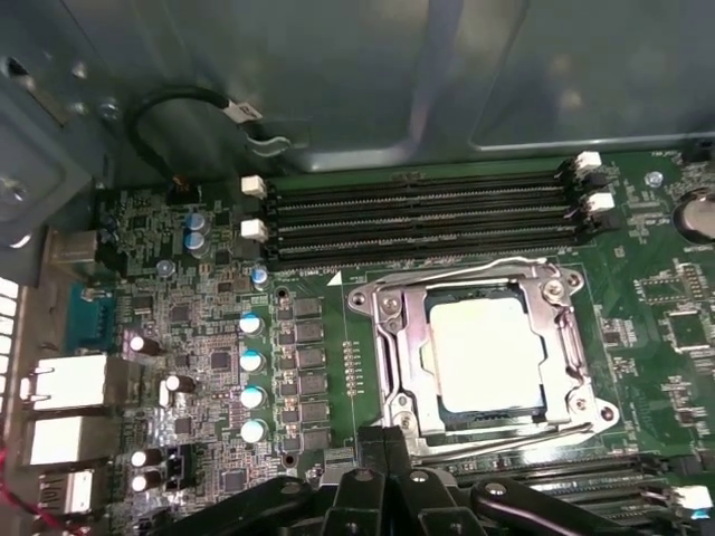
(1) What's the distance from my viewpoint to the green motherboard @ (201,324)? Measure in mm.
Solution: 184 millimetres.
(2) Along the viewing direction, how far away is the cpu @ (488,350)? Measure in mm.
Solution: 175 millimetres.
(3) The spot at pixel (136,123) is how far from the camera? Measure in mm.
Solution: 155 millimetres.
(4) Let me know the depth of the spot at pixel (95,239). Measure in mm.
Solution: 168 millimetres.
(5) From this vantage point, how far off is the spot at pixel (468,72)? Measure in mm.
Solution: 158 millimetres.
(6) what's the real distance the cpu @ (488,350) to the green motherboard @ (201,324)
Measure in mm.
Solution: 117 millimetres.
